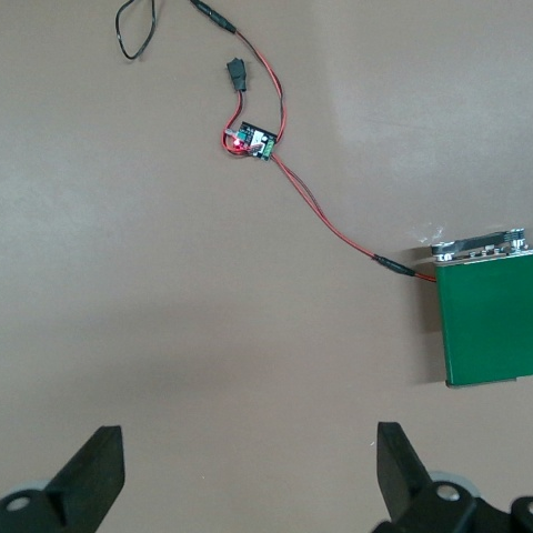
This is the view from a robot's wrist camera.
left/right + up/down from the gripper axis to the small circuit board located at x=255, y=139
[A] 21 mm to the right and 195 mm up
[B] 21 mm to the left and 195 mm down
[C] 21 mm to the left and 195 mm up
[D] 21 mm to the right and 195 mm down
C
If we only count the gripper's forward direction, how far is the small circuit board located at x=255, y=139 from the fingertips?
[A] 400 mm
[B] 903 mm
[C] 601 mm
A
